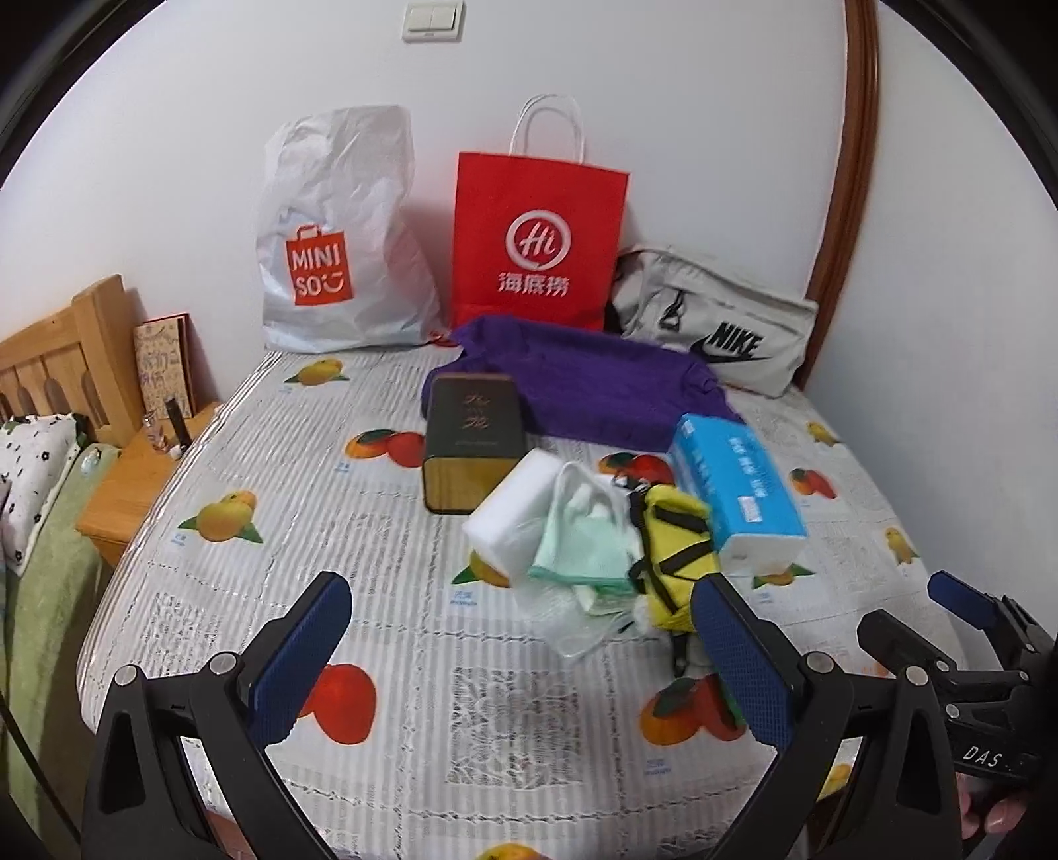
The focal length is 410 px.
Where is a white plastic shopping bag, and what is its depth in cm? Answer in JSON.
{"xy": [338, 245], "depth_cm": 38.8}
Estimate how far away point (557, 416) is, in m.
0.409
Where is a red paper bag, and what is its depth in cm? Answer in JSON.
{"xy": [539, 245], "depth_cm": 49.7}
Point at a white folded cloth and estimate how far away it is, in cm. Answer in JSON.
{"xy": [510, 510], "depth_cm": 26.4}
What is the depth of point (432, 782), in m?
0.171
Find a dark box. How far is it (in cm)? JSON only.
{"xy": [473, 440], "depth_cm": 30.3}
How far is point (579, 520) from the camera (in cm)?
27.2
